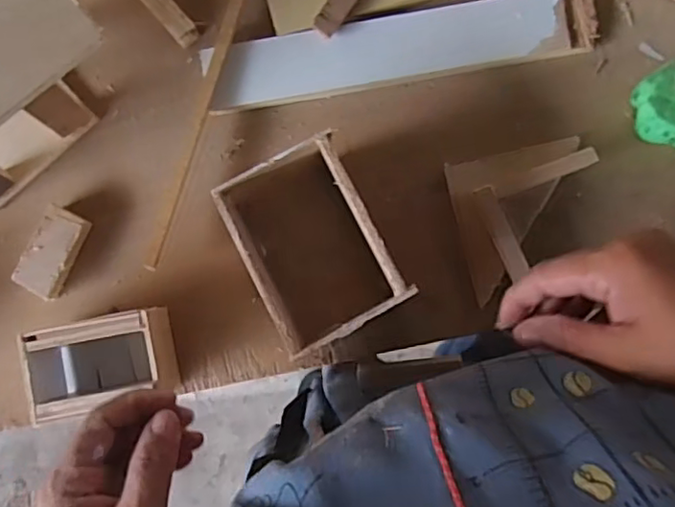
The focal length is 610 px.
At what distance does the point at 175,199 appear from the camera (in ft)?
1.346

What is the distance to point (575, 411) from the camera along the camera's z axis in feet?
0.912

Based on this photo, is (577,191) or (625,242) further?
(577,191)

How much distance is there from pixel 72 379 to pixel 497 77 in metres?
0.373

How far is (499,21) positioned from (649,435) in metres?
0.295

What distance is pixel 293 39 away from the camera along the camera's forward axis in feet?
1.423

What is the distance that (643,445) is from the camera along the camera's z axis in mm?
250

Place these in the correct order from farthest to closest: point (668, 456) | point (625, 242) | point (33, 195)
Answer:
point (33, 195)
point (625, 242)
point (668, 456)

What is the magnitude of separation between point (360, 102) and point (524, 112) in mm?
117

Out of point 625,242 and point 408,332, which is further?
point 408,332

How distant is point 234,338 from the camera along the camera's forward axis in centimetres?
42.8

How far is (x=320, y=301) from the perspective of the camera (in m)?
0.422

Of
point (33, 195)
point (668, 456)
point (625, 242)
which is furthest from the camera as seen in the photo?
point (33, 195)

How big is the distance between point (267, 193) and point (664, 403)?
0.865ft

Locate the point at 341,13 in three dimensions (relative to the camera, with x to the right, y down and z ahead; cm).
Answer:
(0.2, -17.0, 42.0)

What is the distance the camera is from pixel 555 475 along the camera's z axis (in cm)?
25.5

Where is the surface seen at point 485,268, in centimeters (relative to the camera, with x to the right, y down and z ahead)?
(10.0, 0.9, 43.1)

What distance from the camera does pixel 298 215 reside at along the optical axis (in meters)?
0.431

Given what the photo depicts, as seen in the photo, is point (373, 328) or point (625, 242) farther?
point (373, 328)

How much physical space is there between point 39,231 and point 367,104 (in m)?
0.253

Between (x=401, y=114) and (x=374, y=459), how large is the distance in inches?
9.87

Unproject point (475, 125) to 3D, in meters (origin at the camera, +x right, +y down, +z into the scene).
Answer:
(0.097, -0.093, 0.442)

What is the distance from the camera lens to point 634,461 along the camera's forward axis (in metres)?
0.241
